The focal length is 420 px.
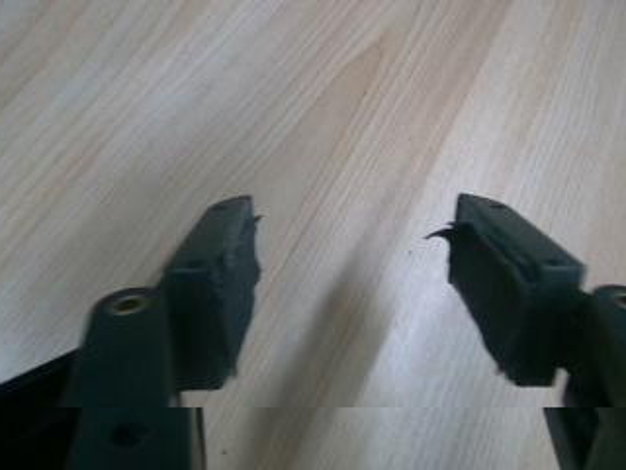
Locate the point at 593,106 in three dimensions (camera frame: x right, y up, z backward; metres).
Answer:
(0.116, 0.053, -0.171)

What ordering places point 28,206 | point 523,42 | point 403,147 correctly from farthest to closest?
point 523,42 > point 403,147 > point 28,206

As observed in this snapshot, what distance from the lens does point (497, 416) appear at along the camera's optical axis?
123 mm

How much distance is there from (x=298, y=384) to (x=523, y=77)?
0.148m

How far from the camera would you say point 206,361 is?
76mm

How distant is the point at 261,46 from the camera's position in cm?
15.2

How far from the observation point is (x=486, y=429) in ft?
0.398

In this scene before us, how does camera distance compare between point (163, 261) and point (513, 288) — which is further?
point (163, 261)

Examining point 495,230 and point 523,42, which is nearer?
point 495,230

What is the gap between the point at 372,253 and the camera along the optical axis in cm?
13.3

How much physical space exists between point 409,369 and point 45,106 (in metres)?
0.135

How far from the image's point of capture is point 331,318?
12.4 centimetres

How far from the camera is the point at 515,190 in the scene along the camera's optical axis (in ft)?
0.494

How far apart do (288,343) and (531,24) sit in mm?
170

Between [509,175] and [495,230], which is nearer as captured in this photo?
[495,230]

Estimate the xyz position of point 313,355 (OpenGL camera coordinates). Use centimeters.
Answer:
(0.0, -3.4, -12.0)

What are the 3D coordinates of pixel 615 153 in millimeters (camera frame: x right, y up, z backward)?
(121, 32, -165)

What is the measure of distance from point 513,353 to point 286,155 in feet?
0.299

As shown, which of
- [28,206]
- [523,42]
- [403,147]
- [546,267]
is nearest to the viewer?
[546,267]

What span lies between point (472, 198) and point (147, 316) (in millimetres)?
73

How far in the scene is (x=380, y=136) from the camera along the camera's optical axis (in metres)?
0.148

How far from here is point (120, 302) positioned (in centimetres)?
7.1

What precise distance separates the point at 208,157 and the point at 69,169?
0.131ft
